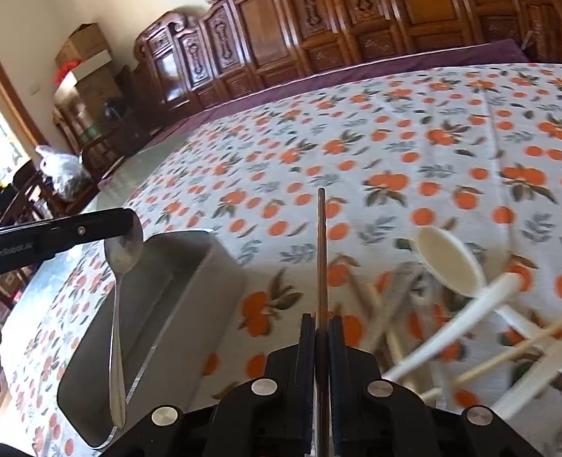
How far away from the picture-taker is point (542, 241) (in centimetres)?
17.3

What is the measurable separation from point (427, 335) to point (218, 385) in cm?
15.4

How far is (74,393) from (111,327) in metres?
0.08

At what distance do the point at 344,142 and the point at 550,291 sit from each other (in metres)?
0.31

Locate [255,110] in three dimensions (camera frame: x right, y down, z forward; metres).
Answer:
(-0.064, -0.274, 0.707)

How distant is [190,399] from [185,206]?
12.47 inches

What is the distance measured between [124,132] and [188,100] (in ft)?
1.53

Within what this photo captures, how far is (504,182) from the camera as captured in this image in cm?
23.0

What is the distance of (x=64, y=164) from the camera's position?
1665 millimetres

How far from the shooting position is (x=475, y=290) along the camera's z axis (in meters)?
0.18

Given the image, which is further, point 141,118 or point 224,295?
point 141,118

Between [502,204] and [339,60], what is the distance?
1.15 m

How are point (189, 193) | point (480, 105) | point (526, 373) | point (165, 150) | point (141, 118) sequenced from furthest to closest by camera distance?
point (141, 118)
point (165, 150)
point (189, 193)
point (480, 105)
point (526, 373)

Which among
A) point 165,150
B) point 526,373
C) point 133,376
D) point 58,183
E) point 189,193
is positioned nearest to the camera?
point 526,373

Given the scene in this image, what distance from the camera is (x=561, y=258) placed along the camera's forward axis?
0.513ft

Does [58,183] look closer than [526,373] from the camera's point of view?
No

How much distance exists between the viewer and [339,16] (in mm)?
1041

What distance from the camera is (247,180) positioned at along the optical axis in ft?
1.44

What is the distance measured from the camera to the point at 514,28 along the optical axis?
71.4cm

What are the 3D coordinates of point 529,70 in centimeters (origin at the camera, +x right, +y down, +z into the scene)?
(40.0, -27.8, 36.2)

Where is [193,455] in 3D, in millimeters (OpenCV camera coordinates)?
(-24, 56, 63)

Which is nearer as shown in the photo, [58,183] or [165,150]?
[165,150]

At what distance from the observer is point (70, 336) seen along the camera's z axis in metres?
0.38
